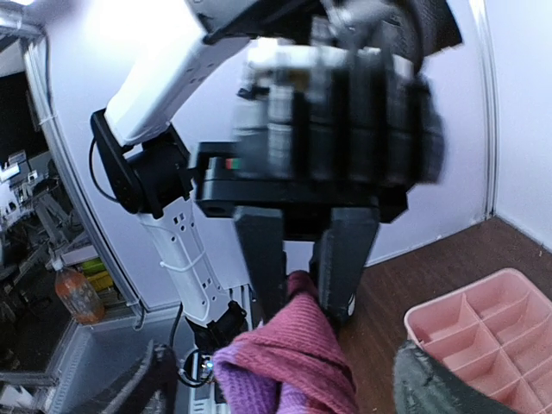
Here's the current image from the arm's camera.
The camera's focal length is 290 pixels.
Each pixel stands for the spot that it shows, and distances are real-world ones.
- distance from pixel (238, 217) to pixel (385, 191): 64 millimeters
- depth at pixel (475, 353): 362 millimeters
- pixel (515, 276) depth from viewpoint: 383 millimeters
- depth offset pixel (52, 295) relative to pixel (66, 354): 1782 millimeters
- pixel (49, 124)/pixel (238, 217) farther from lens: pixel (49, 124)
